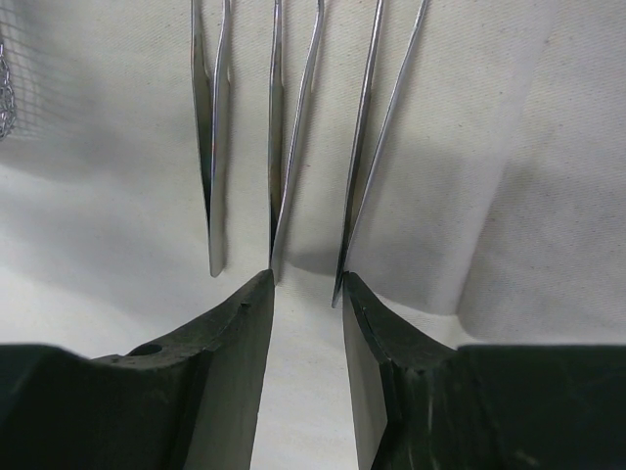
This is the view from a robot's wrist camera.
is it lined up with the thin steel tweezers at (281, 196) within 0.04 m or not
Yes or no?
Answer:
yes
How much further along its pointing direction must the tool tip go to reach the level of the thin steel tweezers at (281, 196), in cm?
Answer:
2.0
